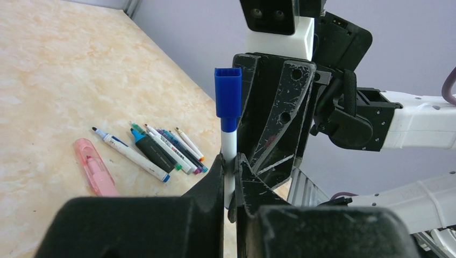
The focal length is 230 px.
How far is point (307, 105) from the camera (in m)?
0.191
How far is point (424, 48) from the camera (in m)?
0.517
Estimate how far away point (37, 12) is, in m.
0.453
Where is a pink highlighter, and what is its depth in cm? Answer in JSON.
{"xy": [100, 180], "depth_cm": 30.0}
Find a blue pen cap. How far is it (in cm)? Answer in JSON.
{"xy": [227, 75], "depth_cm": 11.7}
